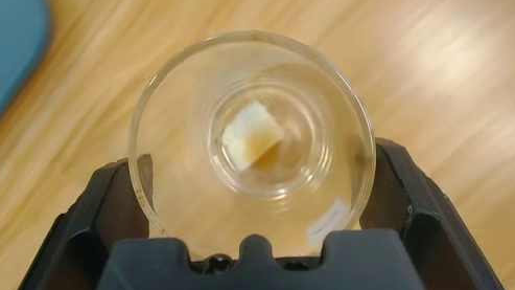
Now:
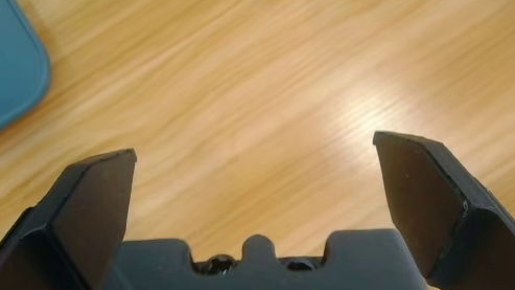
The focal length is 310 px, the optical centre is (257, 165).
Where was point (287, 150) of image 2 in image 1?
[378, 26]
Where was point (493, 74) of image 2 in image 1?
out of view
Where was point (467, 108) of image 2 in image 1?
out of view
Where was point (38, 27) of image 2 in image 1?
out of view
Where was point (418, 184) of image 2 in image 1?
on the gripper
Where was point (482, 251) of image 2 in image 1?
on the gripper
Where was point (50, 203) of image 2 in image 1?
on the gripper
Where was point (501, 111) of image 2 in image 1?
out of view
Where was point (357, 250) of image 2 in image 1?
on the gripper
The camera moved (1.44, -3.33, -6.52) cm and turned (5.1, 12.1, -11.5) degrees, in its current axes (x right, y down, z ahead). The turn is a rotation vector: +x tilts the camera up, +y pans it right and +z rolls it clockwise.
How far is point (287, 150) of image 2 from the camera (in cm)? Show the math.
Match in image 1: (378, 26)
Lens distortion: small
Without the rotation = (378, 26) rotated by (-5.1, -12.1, 11.5) degrees = (325, 83)
Shift in y = 83 - 150 = -67 px
Pixels from centre = 83 - 165 = -82 px
Depth = (focal length * move down - pixels from centre * move ahead) / shift = (310 * (-3.33) - (-82) * (-6.52)) / (-67) = (-1032.3 - 534.64) / (-67) = -1566.94 / (-67) = 23.4 cm
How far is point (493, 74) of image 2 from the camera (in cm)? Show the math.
Match in image 1: out of view, so can't triangulate
Depth by eye ≈ 23.9 cm
